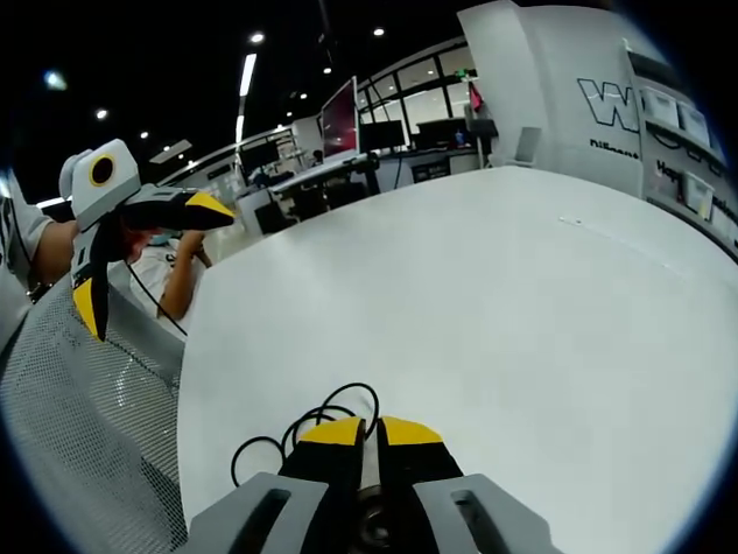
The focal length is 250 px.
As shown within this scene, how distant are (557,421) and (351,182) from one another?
248.5 cm

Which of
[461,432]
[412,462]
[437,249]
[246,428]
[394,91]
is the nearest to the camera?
[412,462]

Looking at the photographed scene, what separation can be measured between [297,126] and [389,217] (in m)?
5.13

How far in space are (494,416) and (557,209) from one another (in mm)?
446

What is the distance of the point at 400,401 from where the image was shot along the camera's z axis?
0.451 ft

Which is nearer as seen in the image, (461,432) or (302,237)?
(461,432)

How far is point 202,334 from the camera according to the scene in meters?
0.25

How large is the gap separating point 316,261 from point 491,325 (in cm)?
25.3

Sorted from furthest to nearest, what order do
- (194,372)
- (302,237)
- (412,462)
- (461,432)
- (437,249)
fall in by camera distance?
(302,237) > (437,249) > (194,372) > (461,432) > (412,462)

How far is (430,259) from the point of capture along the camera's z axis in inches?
11.20

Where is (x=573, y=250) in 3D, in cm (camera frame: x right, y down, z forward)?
(26.6, -4.1, 23.9)

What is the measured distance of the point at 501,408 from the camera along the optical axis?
0.374ft

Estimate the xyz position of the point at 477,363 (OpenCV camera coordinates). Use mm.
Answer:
(74, 57, 148)

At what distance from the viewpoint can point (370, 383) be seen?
6.08 inches

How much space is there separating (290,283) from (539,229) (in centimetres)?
36.8

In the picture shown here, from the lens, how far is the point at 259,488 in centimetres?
4.2

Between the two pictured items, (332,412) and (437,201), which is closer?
(332,412)

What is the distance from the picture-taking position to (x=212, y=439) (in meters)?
0.12

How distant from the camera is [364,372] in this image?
0.16m

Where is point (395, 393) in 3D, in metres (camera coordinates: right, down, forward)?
(0.017, 0.074, 0.143)

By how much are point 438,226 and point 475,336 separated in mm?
239

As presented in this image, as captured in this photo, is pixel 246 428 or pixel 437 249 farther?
pixel 437 249

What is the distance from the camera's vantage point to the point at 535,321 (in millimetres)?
164
